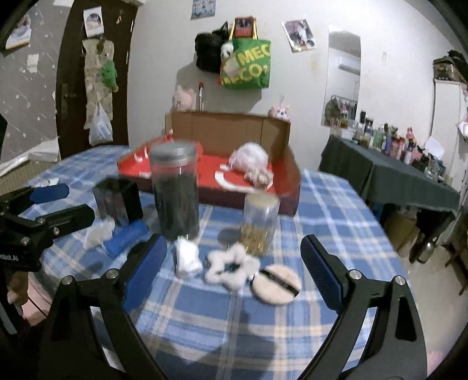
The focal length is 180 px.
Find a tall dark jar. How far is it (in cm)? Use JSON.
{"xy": [175, 190], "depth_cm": 19.4}
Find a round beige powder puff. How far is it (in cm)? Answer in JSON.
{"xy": [276, 285], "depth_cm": 16.7}
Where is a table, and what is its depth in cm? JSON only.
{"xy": [321, 204], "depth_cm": 33.9}
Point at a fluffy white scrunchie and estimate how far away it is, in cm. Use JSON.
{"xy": [231, 267], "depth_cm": 19.6}
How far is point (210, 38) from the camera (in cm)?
87.8
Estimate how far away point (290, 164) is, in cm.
37.4
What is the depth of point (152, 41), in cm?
111.0
